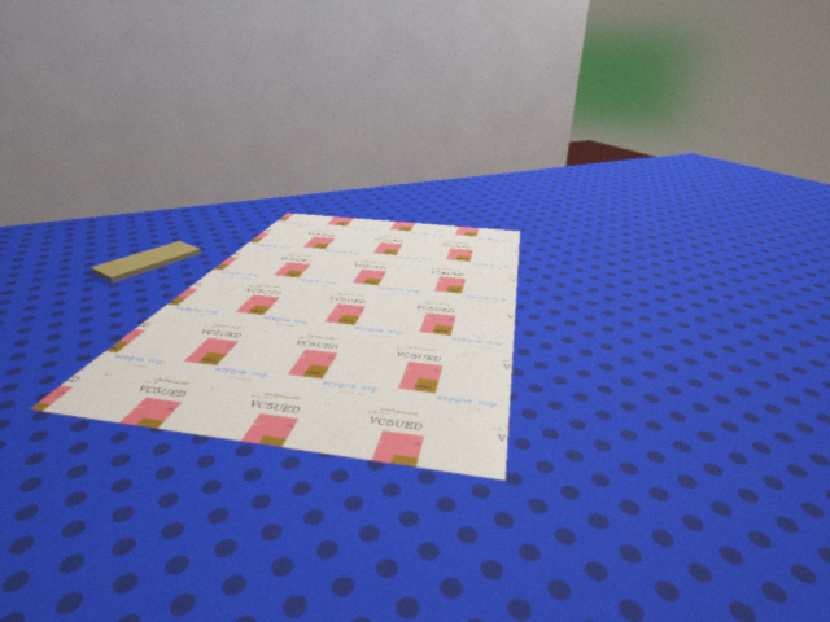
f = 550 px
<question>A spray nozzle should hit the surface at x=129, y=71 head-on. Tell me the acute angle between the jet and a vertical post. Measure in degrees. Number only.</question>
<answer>90</answer>
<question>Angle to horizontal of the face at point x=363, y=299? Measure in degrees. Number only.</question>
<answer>0</answer>
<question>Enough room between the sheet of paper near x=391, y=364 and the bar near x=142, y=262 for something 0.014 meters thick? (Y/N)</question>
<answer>Y</answer>
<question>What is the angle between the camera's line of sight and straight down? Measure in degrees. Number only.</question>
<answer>63</answer>
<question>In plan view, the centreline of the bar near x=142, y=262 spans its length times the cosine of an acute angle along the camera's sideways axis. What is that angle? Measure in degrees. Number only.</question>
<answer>54</answer>
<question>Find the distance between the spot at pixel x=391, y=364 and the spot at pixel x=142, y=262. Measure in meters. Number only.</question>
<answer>0.215</answer>
